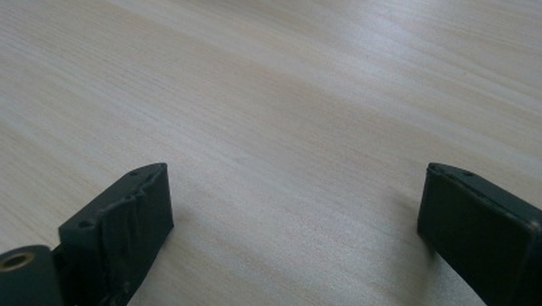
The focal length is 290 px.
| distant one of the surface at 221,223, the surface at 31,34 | the surface at 31,34 |
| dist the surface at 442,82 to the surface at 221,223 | 0.118 m |
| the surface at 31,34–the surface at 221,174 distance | 0.132 m |
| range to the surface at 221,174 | 0.113 m |
